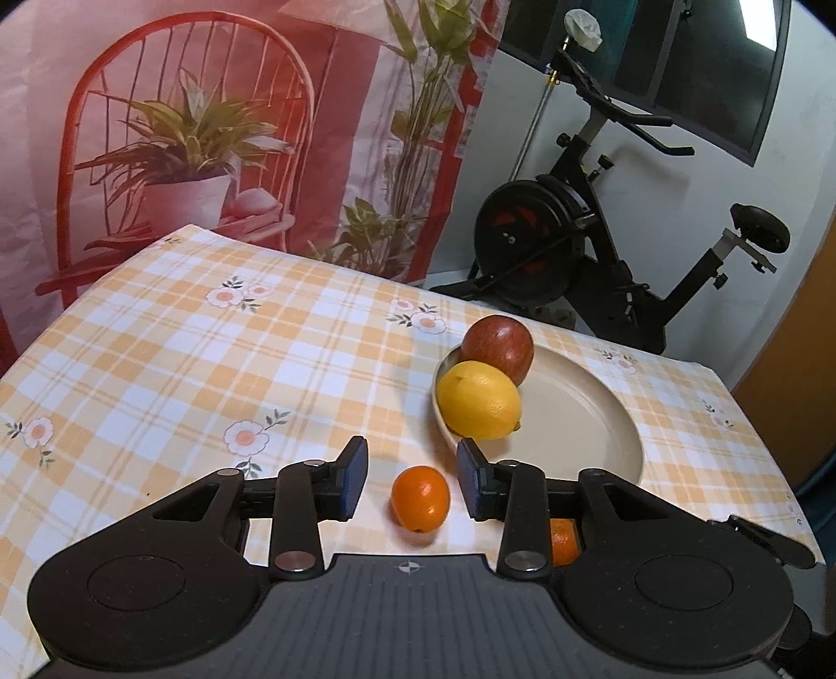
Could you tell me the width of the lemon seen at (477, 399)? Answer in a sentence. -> In reality, the lemon seen at (477, 399) is 5.9 centimetres wide.
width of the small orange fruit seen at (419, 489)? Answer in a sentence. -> The real-world width of the small orange fruit seen at (419, 489) is close to 3.4 centimetres.
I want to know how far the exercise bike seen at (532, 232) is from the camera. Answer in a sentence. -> The exercise bike seen at (532, 232) sits 128.2 centimetres from the camera.
